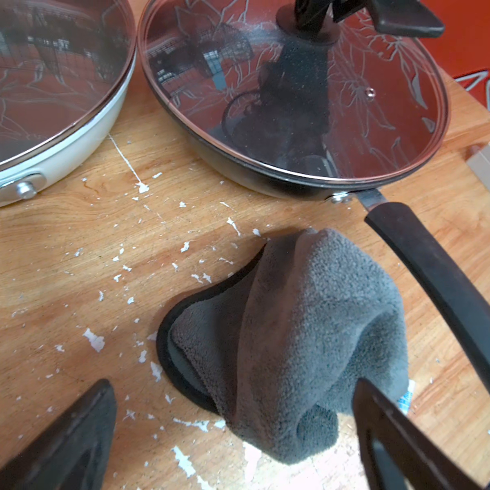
Q1. The cream pan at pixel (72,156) is to the right of the end effector, true? (Y/N)
A1. N.

Q2. How should I move, left or right, to get my gripper in line with the cloth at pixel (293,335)? Answer in a sentence.
A2. Relative to the end effector, the cloth falls on the right.

Q3. To aim at the cream pan, must I shift up or down in what my camera sees? Answer in a sentence.
A3. In the gripper's camera frame, the direction toward the cream pan is up.

Q4. Can you tell how far the cream pan is from the camera? Answer in a sentence.
A4. Measured from the camera, the cream pan is 21.1 cm away.

Q5. distance left right from fingers to the long black pan handle? Answer in a sentence.
A5. With respect to the gripper tips, the lateral displacement of the long black pan handle is 14.1 cm to the right.

Q6. Please estimate how far the long black pan handle lies ahead of the gripper tips along its pointing axis. Answer in a sentence.
A6. The forward distance from the fingertips along the gripper's axis to the long black pan handle is 6.4 cm.

